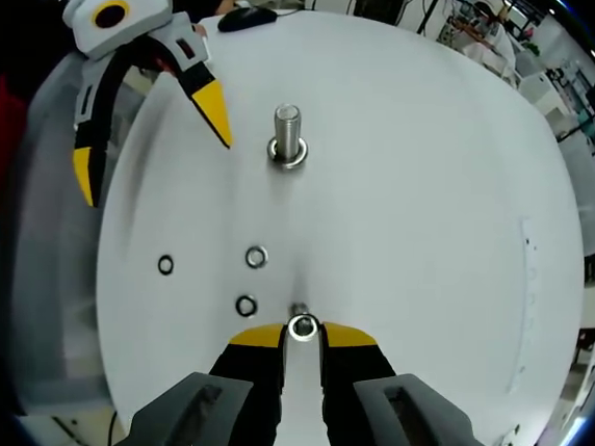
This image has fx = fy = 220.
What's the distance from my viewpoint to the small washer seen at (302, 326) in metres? The small washer seen at (302, 326) is at a depth of 0.125 m.
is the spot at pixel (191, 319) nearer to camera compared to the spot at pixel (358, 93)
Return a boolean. True
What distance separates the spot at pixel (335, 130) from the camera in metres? From the lens, the spot at pixel (335, 130) is about 0.218 m away.
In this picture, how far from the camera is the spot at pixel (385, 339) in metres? The camera's distance to the spot at pixel (385, 339) comes out to 0.169 m.
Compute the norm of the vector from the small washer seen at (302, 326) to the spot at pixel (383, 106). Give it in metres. The distance from the small washer seen at (302, 326) to the spot at pixel (383, 106) is 0.256 m.
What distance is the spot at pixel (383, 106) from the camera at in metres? The distance from the camera to the spot at pixel (383, 106) is 0.232 m.
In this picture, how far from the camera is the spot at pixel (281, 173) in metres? The spot at pixel (281, 173) is at a depth of 0.202 m.
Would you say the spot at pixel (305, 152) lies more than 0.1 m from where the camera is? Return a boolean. True
